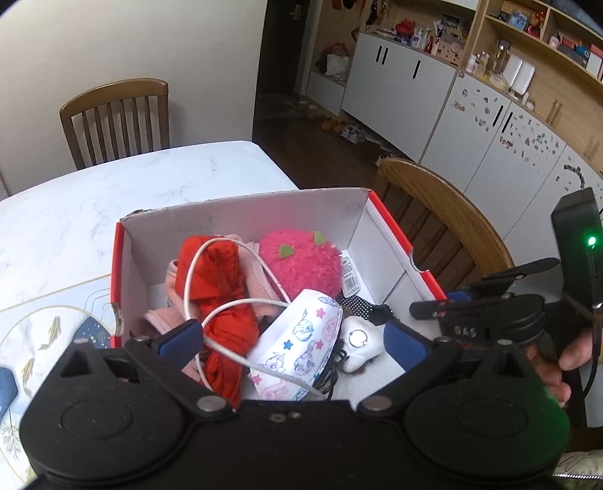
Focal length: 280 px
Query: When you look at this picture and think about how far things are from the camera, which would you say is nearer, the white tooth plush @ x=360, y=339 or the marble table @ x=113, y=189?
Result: white tooth plush
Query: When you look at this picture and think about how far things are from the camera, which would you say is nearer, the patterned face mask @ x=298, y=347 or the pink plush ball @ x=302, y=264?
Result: patterned face mask
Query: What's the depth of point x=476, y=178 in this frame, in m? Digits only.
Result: 1.376
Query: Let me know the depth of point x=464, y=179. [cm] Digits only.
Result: 145.3
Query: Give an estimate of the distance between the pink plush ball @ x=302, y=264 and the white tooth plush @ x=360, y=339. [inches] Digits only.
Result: 3.6
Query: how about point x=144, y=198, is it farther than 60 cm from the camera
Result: no
